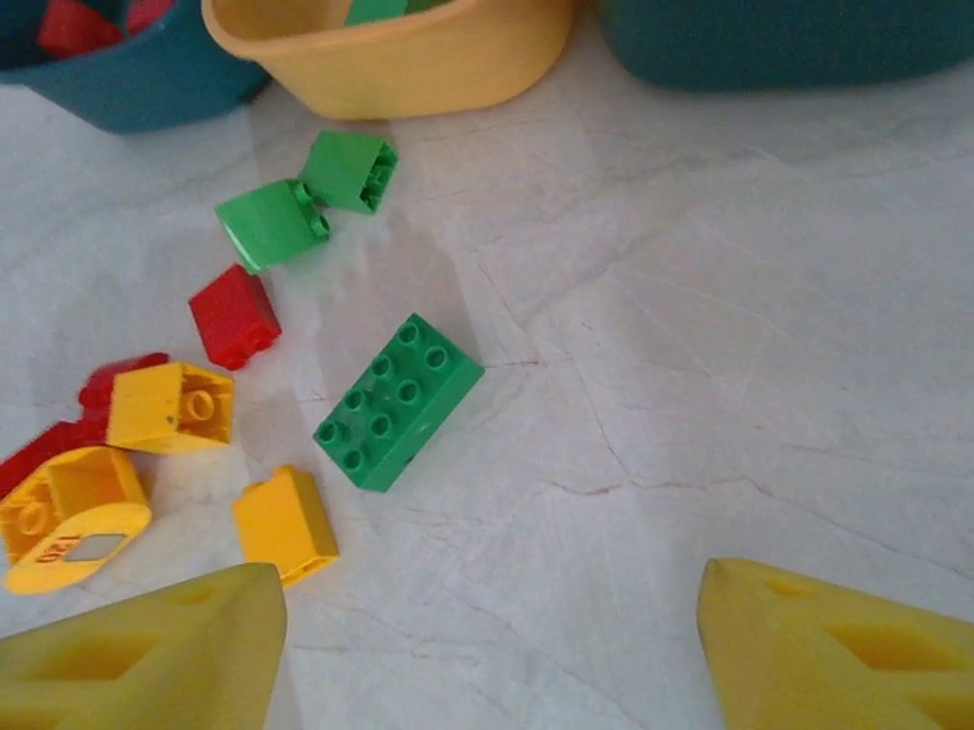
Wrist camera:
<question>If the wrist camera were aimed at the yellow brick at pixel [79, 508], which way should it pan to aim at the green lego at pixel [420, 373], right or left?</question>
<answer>Right</answer>
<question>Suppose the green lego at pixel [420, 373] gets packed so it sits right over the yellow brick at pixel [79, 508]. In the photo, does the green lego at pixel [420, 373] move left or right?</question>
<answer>Left</answer>
